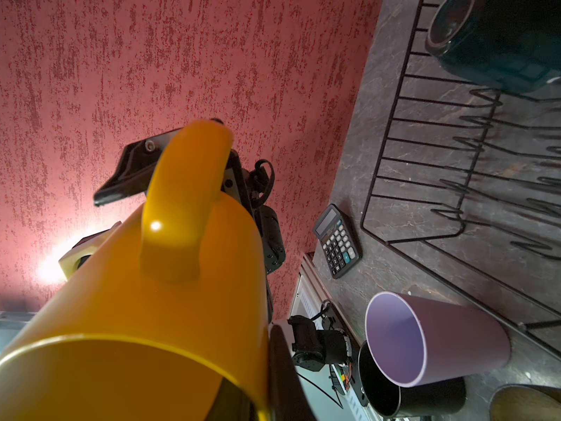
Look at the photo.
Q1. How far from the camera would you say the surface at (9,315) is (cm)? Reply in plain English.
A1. The depth of the surface at (9,315) is 64.1 cm.

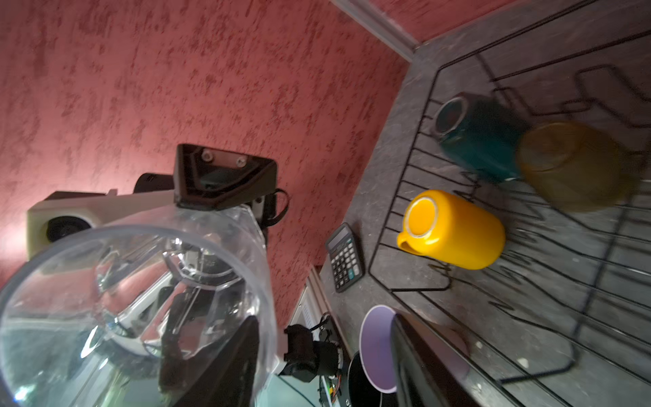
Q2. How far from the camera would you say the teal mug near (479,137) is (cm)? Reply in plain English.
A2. The depth of the teal mug near (479,137) is 26.2 cm.

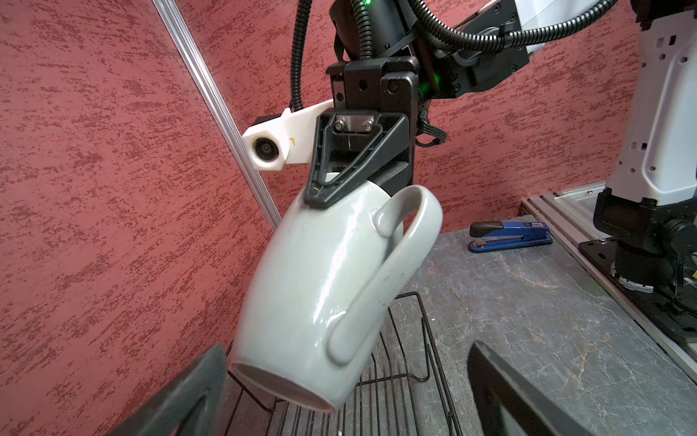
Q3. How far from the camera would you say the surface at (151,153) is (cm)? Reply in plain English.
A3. The depth of the surface at (151,153) is 49.9 cm.

